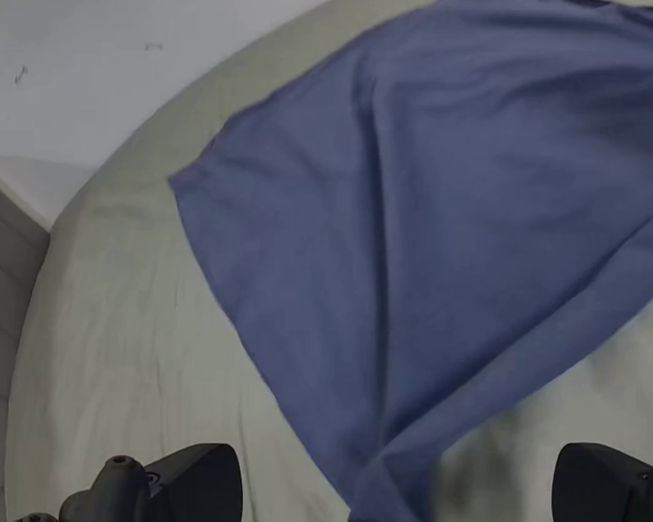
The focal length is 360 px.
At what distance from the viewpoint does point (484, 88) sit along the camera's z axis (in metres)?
0.25

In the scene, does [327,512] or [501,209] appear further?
[501,209]

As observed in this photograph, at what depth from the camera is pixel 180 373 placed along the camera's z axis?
0.23m

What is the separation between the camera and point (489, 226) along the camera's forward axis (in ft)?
0.58

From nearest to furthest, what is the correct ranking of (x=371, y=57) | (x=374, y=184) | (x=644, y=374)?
(x=644, y=374) → (x=374, y=184) → (x=371, y=57)

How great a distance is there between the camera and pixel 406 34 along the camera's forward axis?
395 millimetres

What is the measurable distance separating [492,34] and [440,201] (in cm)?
27.7

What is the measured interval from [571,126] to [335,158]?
179 millimetres

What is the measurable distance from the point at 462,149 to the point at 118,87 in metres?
1.00

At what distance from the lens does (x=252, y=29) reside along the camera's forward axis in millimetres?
907

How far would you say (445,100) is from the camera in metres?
0.26

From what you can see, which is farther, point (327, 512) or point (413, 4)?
point (413, 4)

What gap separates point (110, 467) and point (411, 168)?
0.22 metres

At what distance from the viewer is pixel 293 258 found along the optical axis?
0.24 m

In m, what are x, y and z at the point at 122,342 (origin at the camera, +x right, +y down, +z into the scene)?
(-0.190, 0.068, 0.292)

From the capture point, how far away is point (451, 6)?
1.340ft

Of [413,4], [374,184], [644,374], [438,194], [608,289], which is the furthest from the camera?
[413,4]

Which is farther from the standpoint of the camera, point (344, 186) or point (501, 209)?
point (344, 186)

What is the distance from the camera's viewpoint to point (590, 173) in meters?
0.16

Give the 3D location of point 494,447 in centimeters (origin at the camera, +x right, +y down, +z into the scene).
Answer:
(6.4, 7.4, 11.6)

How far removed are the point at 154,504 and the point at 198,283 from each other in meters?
0.23

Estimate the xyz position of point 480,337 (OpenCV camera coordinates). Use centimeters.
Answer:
(6.7, 3.3, 14.3)

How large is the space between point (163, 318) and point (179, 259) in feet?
0.21
